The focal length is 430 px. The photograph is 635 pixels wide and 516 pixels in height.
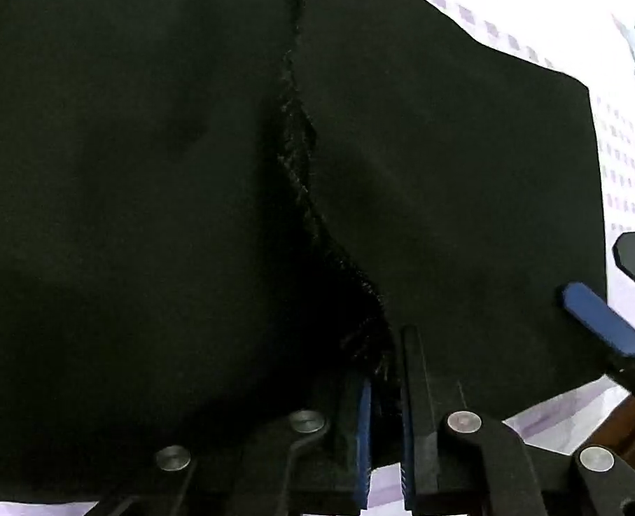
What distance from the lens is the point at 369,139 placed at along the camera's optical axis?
0.495ft

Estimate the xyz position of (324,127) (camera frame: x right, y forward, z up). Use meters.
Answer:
(0.002, 0.141, 0.044)

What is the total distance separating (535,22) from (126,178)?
33.5 cm

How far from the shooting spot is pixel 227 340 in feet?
0.395

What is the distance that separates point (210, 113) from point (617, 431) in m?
1.734

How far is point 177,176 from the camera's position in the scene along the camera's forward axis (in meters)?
0.118

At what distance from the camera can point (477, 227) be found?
18.3 cm

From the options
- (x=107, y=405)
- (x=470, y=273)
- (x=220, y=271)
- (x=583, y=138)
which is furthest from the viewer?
(x=583, y=138)

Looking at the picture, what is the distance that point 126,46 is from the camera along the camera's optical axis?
10.7cm

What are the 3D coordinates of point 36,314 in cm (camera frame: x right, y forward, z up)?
(-7.4, 9.5, -1.6)

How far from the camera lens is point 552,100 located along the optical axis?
0.231 metres

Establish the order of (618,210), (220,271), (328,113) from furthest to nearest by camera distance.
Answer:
(618,210), (328,113), (220,271)

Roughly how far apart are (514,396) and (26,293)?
193 millimetres

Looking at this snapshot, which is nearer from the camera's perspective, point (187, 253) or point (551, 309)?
point (187, 253)

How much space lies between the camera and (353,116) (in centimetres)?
14.8

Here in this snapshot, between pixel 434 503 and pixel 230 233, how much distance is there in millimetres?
90

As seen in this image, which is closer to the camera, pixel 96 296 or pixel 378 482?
pixel 96 296

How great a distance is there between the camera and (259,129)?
0.430 feet

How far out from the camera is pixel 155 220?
0.375 ft

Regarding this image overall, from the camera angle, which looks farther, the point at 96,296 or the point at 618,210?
the point at 618,210

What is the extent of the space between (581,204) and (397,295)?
174 millimetres

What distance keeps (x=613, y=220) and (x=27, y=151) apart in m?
0.390

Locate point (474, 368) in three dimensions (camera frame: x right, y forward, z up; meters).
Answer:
(0.064, 0.167, -0.047)
